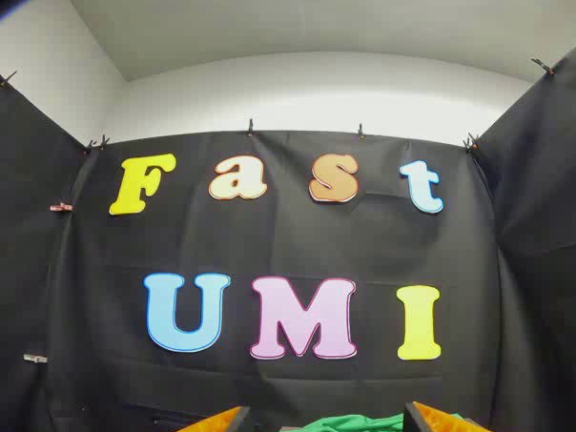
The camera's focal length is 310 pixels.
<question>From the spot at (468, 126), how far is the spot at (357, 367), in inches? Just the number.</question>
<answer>67.6</answer>
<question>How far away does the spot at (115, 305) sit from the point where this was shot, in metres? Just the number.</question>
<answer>0.962</answer>
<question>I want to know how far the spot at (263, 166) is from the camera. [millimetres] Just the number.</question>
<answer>1275</answer>
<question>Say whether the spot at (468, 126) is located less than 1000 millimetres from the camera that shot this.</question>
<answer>No</answer>
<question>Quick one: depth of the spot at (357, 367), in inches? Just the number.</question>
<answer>33.7</answer>
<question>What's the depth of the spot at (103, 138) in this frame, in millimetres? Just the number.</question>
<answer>1401</answer>
